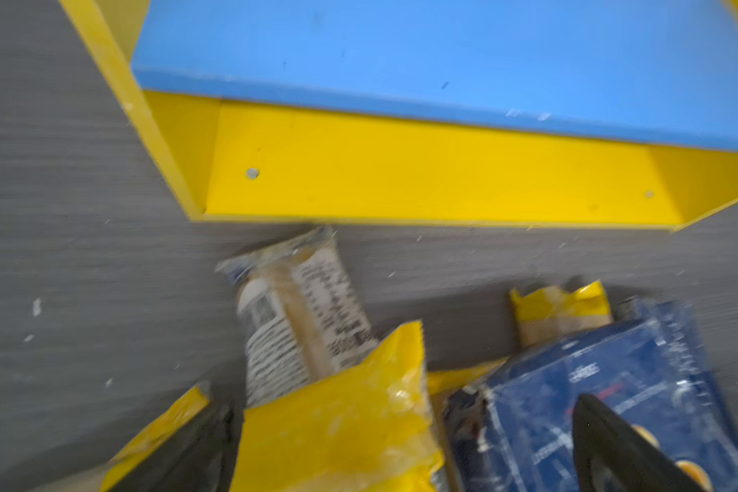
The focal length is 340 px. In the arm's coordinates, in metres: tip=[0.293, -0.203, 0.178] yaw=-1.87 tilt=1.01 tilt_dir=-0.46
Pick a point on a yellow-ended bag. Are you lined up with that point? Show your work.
Yellow-ended bag: pixel (339, 437)
Spot straight below the gripper: (356, 425)
Offset right in the picture ~ -0.007 m
Offset up in the picture ~ -0.004 m
Picture right, in the arm's axes = (cos(yaw), sin(yaw)) = (cos(-1.87), sin(-1.87)) = (-0.295, -0.956)
Picture up, in the arm's axes = (-sin(yaw), cos(yaw)) = (0.956, -0.295)
Move = offset right * picture right + offset up * picture up = -0.007 * (-0.295, -0.956) + (-0.004) * (0.956, -0.295) = (-0.002, 0.008) m
Target = tip + move = (0.293, -0.203) + (-0.002, 0.008) = (0.291, -0.195) m
Length of the move = sqrt((-0.002)**2 + 0.008**2) = 0.008 m
Lined up (within 0.02 m)? 0.008 < 0.02, so yes
